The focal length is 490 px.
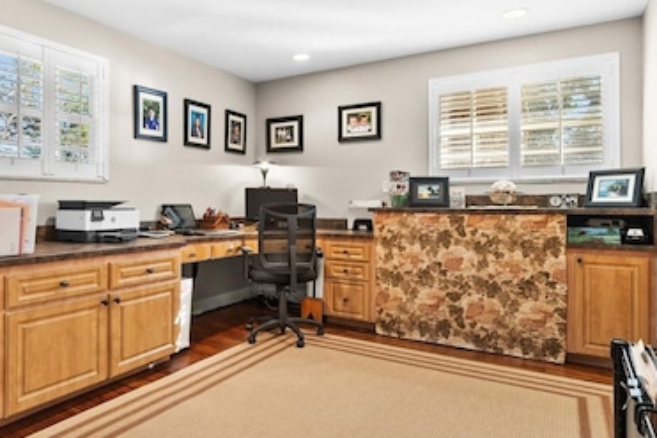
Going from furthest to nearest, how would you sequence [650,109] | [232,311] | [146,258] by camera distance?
1. [232,311]
2. [650,109]
3. [146,258]

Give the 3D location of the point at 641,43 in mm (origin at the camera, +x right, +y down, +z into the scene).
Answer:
(2310, -1331, 4132)

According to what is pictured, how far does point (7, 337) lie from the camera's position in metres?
2.19

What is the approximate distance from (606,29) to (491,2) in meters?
1.16

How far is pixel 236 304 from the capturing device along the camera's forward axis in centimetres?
520

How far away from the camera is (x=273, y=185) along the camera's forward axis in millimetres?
5594

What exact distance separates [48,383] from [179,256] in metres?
1.18

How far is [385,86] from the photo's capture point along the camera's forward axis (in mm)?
5027

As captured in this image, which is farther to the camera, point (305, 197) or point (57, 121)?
point (305, 197)

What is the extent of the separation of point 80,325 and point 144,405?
1.85 ft

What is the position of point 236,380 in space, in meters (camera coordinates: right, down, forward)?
(-0.59, 1.01, 3.02)

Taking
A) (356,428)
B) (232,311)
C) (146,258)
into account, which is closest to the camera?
(356,428)

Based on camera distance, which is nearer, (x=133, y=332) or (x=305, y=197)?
(x=133, y=332)

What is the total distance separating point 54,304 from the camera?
2.41m

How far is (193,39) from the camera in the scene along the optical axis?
4.11 meters

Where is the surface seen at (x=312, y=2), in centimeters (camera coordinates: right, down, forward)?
(-14, -155, 352)

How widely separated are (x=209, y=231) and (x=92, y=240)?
1528 mm

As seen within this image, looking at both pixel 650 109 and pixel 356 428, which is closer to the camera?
pixel 356 428

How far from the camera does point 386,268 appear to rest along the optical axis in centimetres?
431

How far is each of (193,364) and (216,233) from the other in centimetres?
122

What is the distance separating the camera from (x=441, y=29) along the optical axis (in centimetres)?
420

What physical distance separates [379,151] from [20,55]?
130 inches

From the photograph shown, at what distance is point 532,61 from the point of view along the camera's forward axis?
450 centimetres
